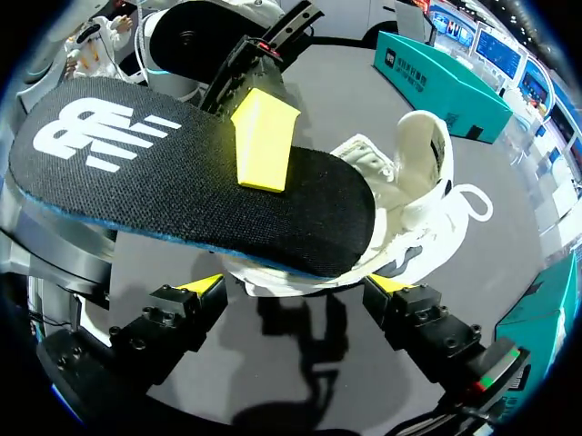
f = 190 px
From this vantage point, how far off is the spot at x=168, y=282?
The camera is 19.7 centimeters from the spot at x=168, y=282.
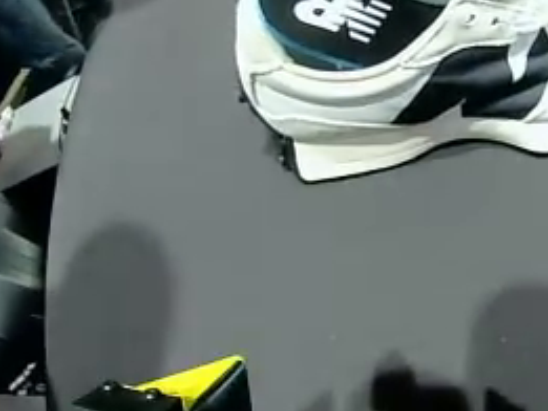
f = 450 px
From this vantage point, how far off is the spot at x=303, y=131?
The camera is 24.7 centimeters from the spot at x=303, y=131.
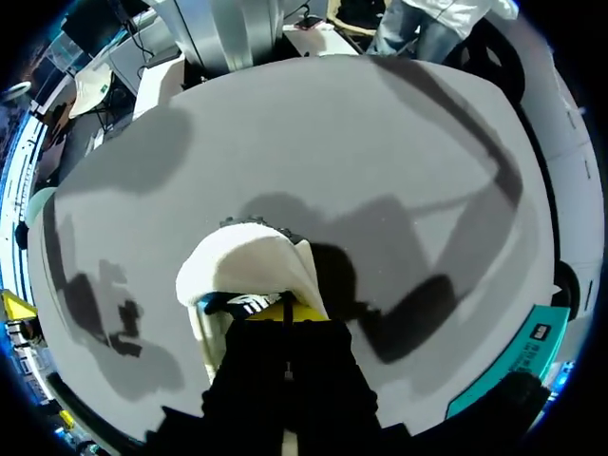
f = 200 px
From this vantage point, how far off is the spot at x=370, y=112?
The camera is 21.3 centimeters from the spot at x=370, y=112.
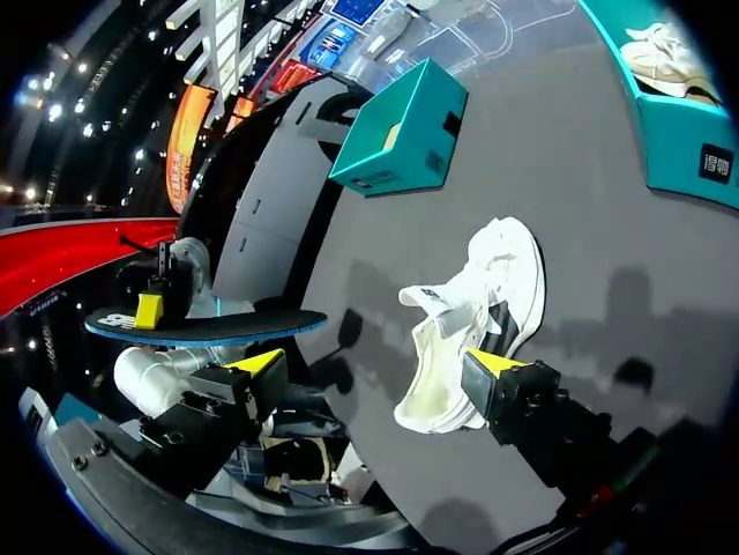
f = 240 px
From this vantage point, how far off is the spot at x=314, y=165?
The camera is 250.0 centimeters from the spot at x=314, y=165.
